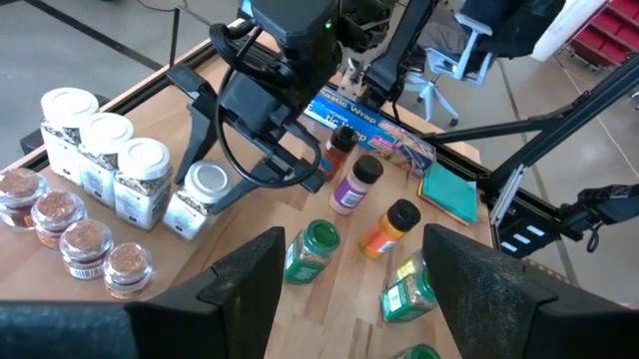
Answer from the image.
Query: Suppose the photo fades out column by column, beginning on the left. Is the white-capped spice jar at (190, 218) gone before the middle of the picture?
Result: yes
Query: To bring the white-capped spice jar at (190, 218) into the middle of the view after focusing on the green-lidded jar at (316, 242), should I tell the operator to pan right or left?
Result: left
